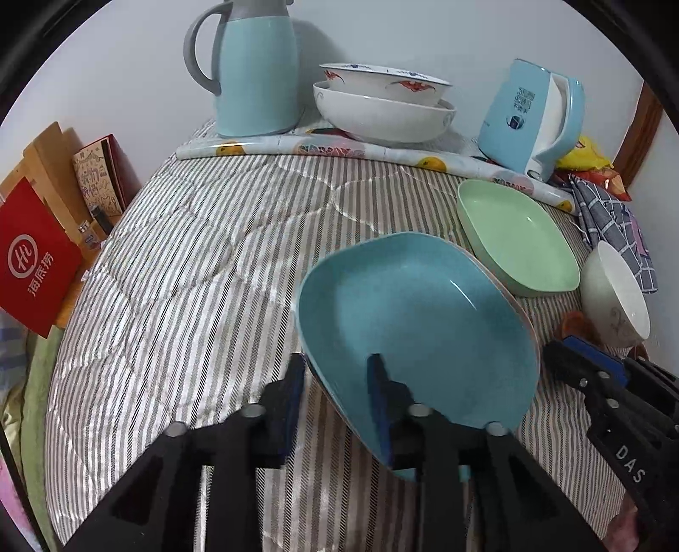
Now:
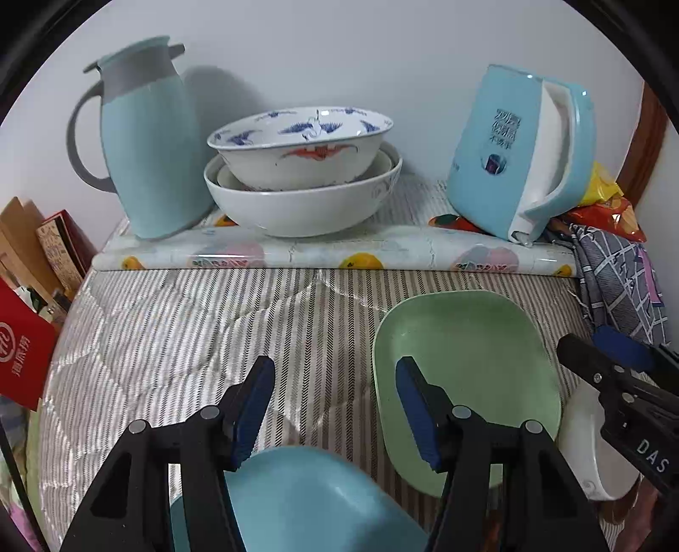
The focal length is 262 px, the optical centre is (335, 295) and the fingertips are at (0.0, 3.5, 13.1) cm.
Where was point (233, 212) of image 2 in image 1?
[339, 115]
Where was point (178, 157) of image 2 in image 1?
[280, 78]
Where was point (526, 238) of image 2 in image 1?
[537, 176]
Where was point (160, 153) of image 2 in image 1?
[272, 69]
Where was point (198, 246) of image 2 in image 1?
[303, 137]
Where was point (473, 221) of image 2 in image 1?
[498, 162]
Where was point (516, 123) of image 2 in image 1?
[531, 97]
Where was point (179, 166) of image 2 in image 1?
[280, 85]
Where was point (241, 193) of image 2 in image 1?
[358, 96]
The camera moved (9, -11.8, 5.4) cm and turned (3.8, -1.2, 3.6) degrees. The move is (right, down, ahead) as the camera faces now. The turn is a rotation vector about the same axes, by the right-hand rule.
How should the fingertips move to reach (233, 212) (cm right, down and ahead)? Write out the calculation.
Match in image 1: (339, 115)
Lens distortion: too large to triangulate
Estimated depth ≈ 19.7 cm
Right of the camera ≈ -8.4 cm
Down from the camera ≈ -6.8 cm
From the fingertips = (right, down, depth) - fingertips = (-8.4, -6.8, 19.7) - (0.0, 3.5, 13.1) = (-8.4, -10.3, 6.6) cm
Between the fingers? no
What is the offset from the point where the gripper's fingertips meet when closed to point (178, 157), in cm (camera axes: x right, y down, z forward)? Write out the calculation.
Match in image 1: (280, 78)
Lens distortion: too large to triangulate
Estimated depth ≈ 21.3 cm
Right of the camera ≈ -16.8 cm
Down from the camera ≈ -14.7 cm
From the fingertips = (right, down, depth) - fingertips = (-16.8, -14.7, 21.3) - (0.0, 3.5, 13.1) = (-16.8, -18.2, 8.2) cm
Between the fingers? no
